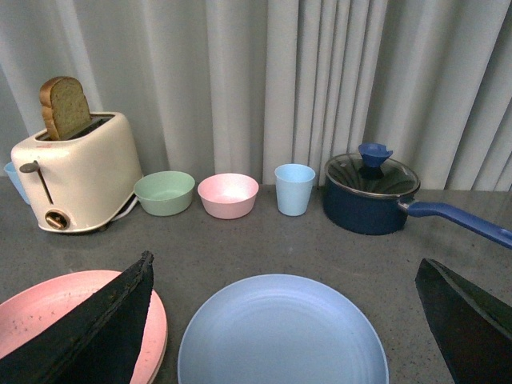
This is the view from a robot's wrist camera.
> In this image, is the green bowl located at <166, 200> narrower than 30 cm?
yes
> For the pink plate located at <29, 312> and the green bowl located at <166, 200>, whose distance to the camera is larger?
Between the pink plate located at <29, 312> and the green bowl located at <166, 200>, the one lying at greater depth is the green bowl.
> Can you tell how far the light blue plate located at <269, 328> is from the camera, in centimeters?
Measured from the camera, the light blue plate located at <269, 328> is 39.2 cm away.
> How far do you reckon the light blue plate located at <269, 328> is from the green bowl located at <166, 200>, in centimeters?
Straight-line distance, the light blue plate located at <269, 328> to the green bowl located at <166, 200>: 30.5 cm.
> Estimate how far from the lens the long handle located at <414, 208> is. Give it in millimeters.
The camera sees the long handle located at <414, 208> at a depth of 509 mm.
